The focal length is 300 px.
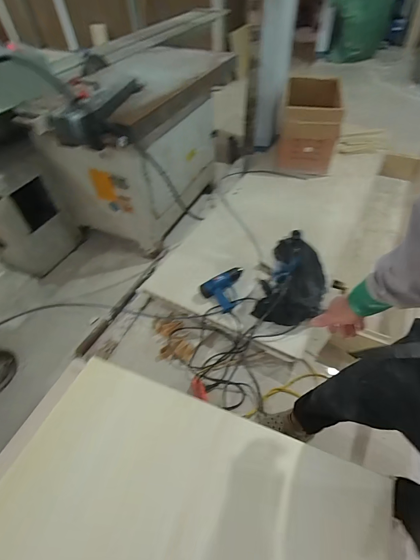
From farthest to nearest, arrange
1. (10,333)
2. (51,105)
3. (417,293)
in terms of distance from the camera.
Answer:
(10,333)
(51,105)
(417,293)

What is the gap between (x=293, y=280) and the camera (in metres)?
1.20

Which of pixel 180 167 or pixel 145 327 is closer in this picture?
pixel 145 327

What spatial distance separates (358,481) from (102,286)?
1.49 metres

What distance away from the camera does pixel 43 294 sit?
5.510 ft

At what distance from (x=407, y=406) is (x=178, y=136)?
1.54 m

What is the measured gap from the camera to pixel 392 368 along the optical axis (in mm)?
534

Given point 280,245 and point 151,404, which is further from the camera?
point 280,245

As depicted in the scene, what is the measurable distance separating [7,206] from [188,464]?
1.44 meters

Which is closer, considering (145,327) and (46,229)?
(145,327)

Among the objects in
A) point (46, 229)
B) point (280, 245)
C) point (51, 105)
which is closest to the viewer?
point (280, 245)

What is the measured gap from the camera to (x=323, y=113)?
174.8 centimetres

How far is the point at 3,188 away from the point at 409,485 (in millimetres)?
1922

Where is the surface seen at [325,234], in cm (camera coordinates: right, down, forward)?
(67.5, -26.4, 174.5)

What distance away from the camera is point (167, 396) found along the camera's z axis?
81.2 cm

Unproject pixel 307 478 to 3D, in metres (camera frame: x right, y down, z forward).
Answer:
(0.236, 0.478, 0.703)

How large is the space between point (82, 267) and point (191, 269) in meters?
0.81

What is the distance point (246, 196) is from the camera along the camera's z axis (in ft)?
6.26

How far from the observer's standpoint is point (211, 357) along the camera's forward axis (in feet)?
4.33

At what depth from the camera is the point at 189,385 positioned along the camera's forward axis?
1268 mm

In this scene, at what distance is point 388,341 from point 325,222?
883 mm

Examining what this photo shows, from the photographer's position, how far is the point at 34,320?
62.34 inches

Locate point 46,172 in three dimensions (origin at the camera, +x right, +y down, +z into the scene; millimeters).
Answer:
(-834, -549, 1591)
